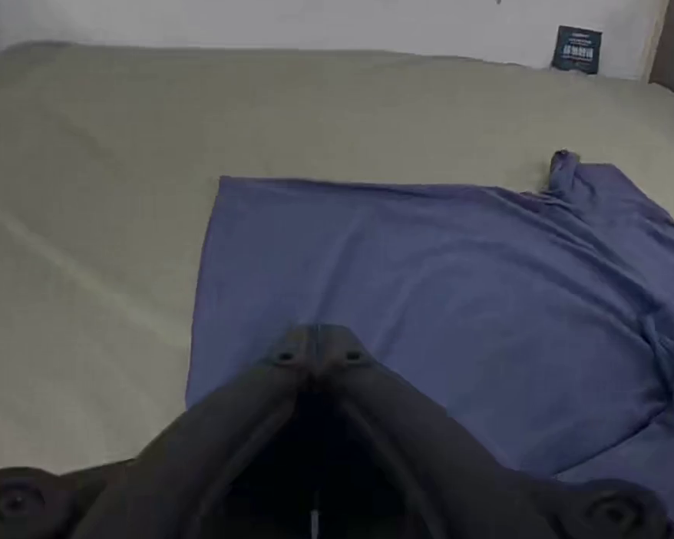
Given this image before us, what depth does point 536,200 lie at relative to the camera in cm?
51.3

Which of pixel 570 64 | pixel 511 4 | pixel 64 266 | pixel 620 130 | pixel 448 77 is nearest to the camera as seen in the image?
pixel 64 266

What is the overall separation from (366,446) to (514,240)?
44.1cm

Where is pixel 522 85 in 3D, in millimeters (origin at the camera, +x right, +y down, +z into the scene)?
(438, -404, 887)

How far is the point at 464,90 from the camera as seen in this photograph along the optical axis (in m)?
0.829

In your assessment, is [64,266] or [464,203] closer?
[64,266]

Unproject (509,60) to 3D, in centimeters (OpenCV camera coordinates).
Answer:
(52.4, -59.3, 112.0)

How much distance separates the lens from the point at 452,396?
1.110 ft

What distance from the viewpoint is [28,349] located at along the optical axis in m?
0.319

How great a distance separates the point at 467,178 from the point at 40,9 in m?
1.236

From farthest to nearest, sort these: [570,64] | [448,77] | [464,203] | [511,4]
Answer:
[570,64] > [511,4] > [448,77] > [464,203]

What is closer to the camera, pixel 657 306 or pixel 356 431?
pixel 356 431

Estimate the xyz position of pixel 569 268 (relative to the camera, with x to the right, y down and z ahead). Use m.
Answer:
(0.260, 0.011, 0.451)

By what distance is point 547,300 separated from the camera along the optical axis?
0.418 metres

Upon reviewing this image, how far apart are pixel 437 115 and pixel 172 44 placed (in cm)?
77.9

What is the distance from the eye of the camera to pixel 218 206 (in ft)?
1.582

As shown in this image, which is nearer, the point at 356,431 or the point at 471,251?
the point at 356,431

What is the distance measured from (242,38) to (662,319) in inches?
43.69

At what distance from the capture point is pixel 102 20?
947 mm

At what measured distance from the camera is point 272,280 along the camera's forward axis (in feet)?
1.352

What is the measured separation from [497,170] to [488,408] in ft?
1.254

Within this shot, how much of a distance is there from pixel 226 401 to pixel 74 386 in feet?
0.968

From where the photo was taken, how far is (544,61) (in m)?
1.128
